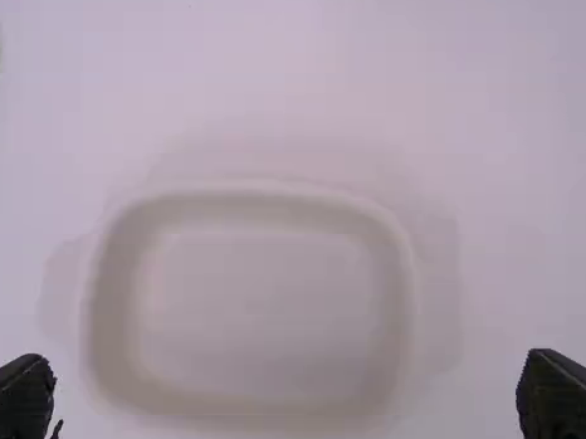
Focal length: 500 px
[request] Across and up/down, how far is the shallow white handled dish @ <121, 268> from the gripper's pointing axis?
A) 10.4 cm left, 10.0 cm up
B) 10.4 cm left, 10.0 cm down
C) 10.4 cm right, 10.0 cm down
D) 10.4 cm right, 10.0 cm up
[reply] B
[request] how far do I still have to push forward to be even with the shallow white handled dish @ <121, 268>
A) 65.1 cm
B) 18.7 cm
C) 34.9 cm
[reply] B
